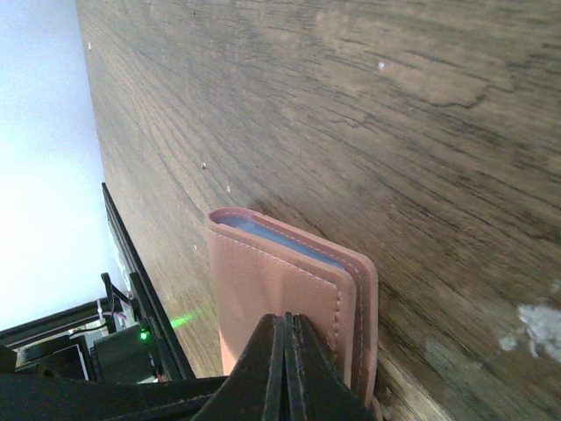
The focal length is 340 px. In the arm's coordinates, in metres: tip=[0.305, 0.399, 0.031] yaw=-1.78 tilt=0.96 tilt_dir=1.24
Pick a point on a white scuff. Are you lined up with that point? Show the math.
White scuff: pixel (542, 319)
Spot straight below the gripper: (290, 331)
Error right in the image ≈ 0.050 m
Error up in the image ≈ 0.028 m
Image right, in the arm's axes = (cos(yaw), sin(yaw)) = (cos(-1.78), sin(-1.78)) = (-0.208, -0.978)
Image up, in the arm's axes = (-sin(yaw), cos(yaw)) = (0.978, -0.208)
Move = error right × image right + error up × image up = 0.050 × (-0.208, -0.978) + 0.028 × (0.978, -0.208) = (0.017, -0.055) m
Target = tip + move = (0.305, 0.399) + (0.017, -0.055) = (0.322, 0.344) m
Length of the move = √(0.017² + (-0.055)²) = 0.058 m
Lined up (within 0.02 m)? 0.058 ≥ 0.02, so no
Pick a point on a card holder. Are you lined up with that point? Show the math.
Card holder: pixel (275, 267)
Spot straight below the gripper: (290, 331)
Error right in the image ≈ -0.008 m
Error up in the image ≈ 0.017 m
Image right, in the arm's axes = (cos(yaw), sin(yaw)) = (cos(-1.78), sin(-1.78)) = (-0.208, -0.978)
Image up, in the arm's axes = (-sin(yaw), cos(yaw)) = (0.978, -0.208)
Move = error right × image right + error up × image up = -0.008 × (-0.208, -0.978) + 0.017 × (0.978, -0.208) = (0.018, 0.004) m
Target = tip + move = (0.305, 0.399) + (0.018, 0.004) = (0.323, 0.403) m
Length of the move = √(0.018² + 0.004²) = 0.018 m
Lined up (within 0.02 m)? 0.018 < 0.02, so yes
